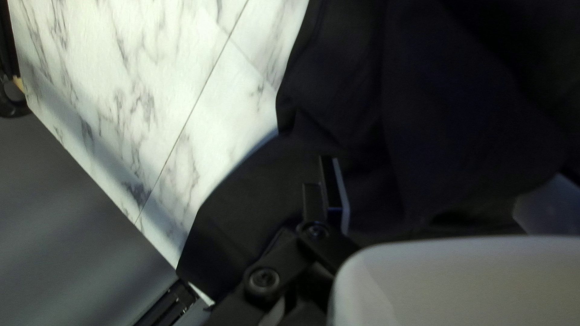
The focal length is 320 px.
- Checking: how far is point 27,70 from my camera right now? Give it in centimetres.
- Along the camera's viewing axis, point 27,70 is 49.1 centimetres out.
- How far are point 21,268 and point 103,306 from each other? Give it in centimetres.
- Measured in 3D, the distance from point 21,268 to point 103,306 is 13.6 centimetres.
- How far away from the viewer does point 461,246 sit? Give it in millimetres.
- Seen from the camera, point 461,246 lies at a depth of 80 millimetres.
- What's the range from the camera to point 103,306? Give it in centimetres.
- The depth of point 103,306 is 53.9 centimetres.
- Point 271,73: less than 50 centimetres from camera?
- yep
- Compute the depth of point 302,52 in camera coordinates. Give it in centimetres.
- Along the camera's viewing axis, point 302,52 is 19.3 centimetres out.
